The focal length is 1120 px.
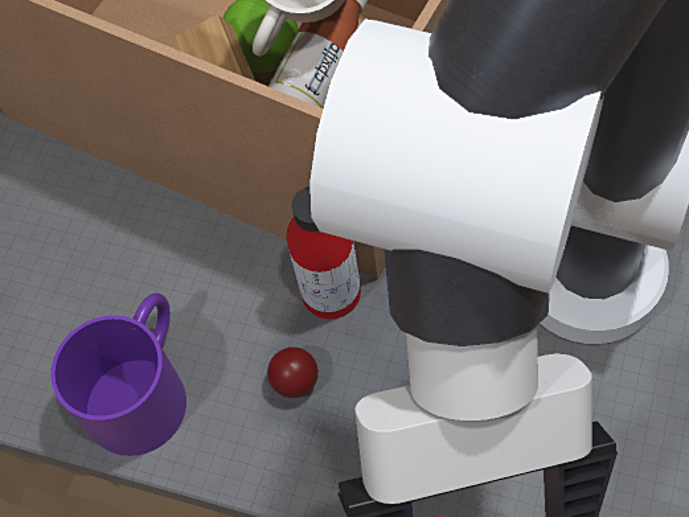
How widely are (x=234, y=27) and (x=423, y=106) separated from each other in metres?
0.59

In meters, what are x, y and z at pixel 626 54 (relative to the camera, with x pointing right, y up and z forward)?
(0.103, 0.075, 0.407)

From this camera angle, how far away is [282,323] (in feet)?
3.02

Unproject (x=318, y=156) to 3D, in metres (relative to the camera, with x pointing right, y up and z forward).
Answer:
(-0.010, 0.039, 0.427)

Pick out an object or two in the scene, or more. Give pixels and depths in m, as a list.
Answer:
- bottle [322,263]: 0.827 m
- ball [292,372]: 0.858 m

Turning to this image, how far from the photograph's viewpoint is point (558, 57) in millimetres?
396

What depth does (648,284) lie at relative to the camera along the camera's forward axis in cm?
87.0

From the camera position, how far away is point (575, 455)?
51.2 centimetres

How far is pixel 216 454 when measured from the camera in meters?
0.87

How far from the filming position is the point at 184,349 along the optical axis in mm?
916

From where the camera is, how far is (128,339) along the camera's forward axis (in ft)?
2.86

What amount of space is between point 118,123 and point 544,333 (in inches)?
15.12

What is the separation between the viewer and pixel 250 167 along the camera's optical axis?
0.86m

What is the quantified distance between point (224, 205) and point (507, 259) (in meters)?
0.56
